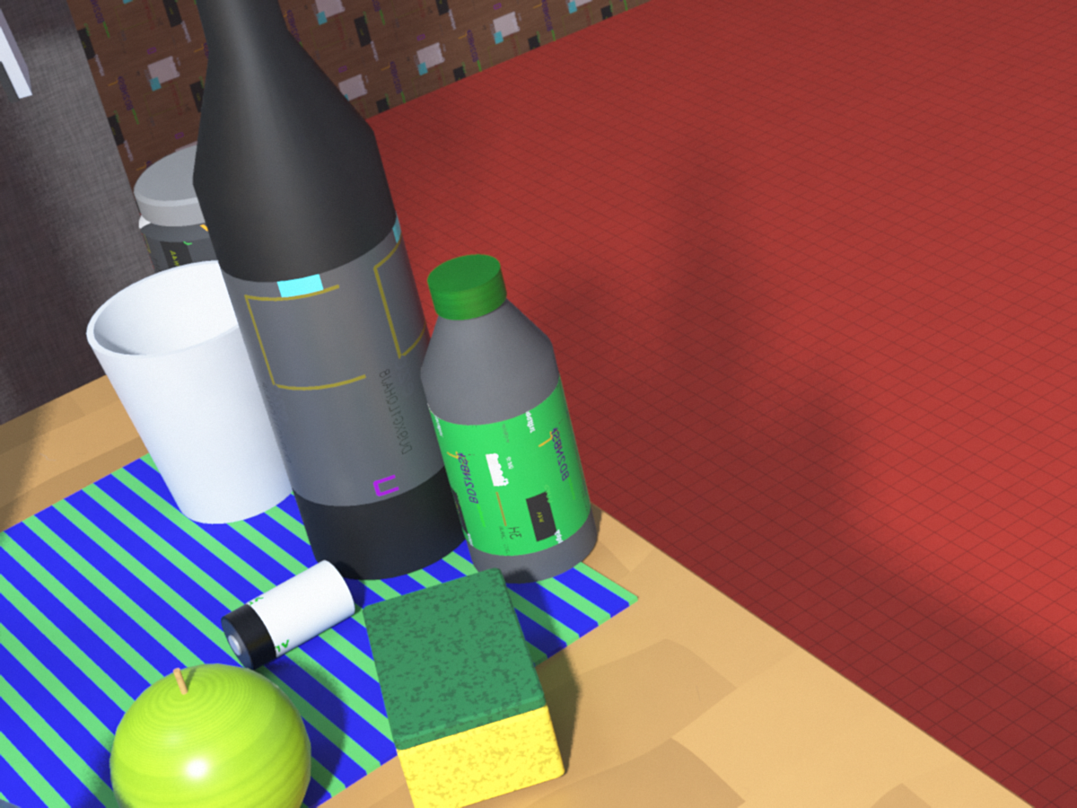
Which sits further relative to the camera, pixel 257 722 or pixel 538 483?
pixel 538 483

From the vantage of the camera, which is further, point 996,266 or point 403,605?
point 996,266

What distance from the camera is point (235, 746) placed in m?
0.761

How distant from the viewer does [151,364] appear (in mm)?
936

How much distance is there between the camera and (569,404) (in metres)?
2.783

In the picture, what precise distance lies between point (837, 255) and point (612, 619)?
2.148 metres

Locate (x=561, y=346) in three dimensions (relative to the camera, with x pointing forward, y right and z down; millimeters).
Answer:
(2916, 31, -79)

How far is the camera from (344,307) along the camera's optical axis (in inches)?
33.93

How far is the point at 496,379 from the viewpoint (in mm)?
856

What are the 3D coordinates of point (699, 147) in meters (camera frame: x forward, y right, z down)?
(3.350, 0.252, -0.400)

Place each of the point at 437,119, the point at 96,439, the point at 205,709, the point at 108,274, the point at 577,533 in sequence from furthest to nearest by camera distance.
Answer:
1. the point at 437,119
2. the point at 108,274
3. the point at 96,439
4. the point at 577,533
5. the point at 205,709

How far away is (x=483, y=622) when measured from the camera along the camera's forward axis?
0.820 m

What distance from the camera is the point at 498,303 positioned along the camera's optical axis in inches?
33.68

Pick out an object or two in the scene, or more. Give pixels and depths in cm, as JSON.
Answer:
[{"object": "cup", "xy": [192, 392], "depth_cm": 94.6}, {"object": "bottle", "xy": [503, 427], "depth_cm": 86.4}]

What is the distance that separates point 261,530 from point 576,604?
175mm

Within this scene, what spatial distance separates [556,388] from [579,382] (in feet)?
6.398

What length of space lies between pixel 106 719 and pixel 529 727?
205 millimetres

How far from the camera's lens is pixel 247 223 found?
84.2 centimetres
